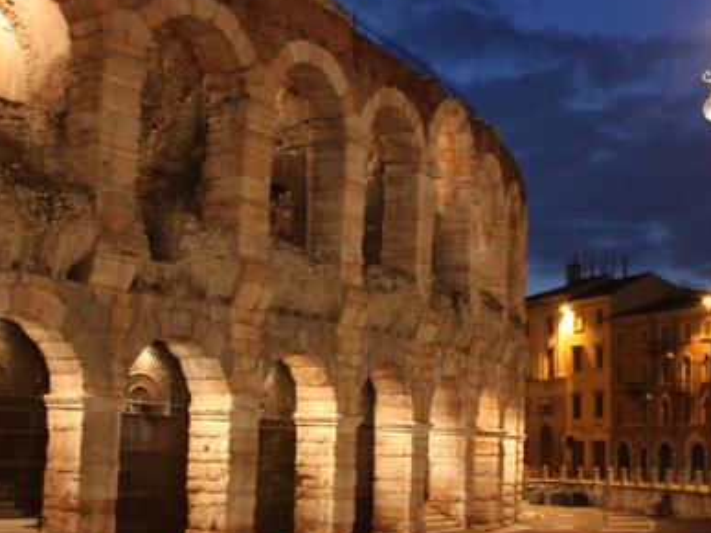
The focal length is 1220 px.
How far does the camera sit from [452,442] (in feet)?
90.2

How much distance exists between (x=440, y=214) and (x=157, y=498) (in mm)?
10873

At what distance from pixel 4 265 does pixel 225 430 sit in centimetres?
499

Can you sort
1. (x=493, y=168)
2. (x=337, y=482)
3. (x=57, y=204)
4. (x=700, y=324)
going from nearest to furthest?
1. (x=57, y=204)
2. (x=337, y=482)
3. (x=493, y=168)
4. (x=700, y=324)

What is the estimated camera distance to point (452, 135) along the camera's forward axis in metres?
27.7

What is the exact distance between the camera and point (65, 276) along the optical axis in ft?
57.6

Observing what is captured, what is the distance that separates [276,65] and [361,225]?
365cm

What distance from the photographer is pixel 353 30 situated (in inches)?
924

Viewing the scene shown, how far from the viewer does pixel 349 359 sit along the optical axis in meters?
22.6

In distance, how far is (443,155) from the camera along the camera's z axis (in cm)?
2792

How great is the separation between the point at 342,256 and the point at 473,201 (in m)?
6.29

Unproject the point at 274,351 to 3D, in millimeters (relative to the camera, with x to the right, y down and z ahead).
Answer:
(-1389, 1465, 20873)

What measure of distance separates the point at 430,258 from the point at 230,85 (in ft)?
23.4

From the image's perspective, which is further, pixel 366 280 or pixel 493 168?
pixel 493 168

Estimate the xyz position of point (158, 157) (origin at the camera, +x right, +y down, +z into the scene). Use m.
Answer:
(-3.57, -1.98, 22.08)

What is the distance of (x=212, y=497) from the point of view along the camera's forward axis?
65.6 feet

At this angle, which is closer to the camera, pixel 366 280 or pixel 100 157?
pixel 100 157

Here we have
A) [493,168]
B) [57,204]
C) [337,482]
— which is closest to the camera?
[57,204]

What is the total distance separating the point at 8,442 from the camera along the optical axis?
18728 mm

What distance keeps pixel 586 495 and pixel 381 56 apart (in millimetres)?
28349

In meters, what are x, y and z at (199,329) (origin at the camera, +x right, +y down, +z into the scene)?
(-2.49, 1.01, 19.36)

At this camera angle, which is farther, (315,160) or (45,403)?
(315,160)

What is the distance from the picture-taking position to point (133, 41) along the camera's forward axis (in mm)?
18539
